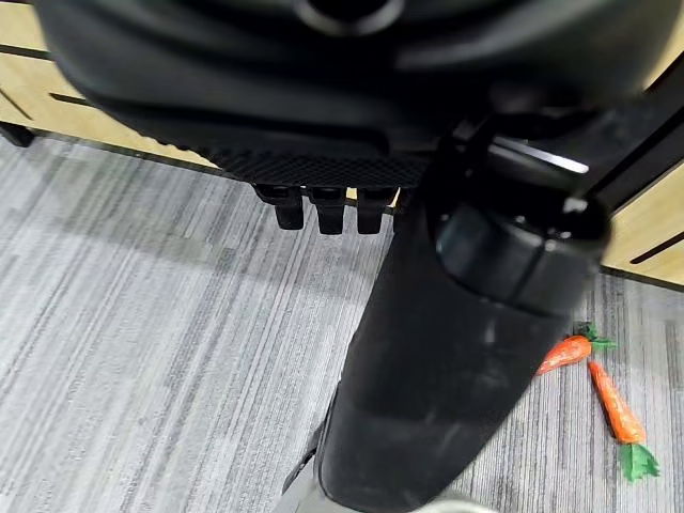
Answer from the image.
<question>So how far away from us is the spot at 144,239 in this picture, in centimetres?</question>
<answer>70.3</answer>
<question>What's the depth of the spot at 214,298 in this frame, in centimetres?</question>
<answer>66.1</answer>
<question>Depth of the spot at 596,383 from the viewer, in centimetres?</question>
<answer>63.1</answer>
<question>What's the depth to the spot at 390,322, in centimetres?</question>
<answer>7.2</answer>
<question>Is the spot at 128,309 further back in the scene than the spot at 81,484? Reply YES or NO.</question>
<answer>YES</answer>
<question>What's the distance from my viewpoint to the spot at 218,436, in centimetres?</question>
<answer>56.9</answer>
